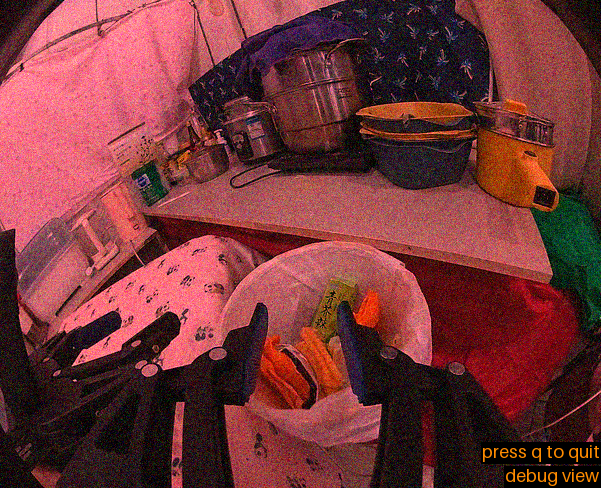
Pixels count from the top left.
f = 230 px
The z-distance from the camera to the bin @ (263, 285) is 34.3 cm.
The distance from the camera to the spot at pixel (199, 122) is 116.4 cm.
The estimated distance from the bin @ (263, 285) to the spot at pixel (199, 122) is 131.0 cm.
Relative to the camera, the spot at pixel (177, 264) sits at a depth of 44.5 cm.
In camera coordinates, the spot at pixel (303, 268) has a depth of 36.3 cm.
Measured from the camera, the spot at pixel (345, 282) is 34.4 cm away.
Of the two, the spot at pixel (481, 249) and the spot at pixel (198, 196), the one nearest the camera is the spot at pixel (481, 249).
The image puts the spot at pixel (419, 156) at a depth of 32.0 cm.
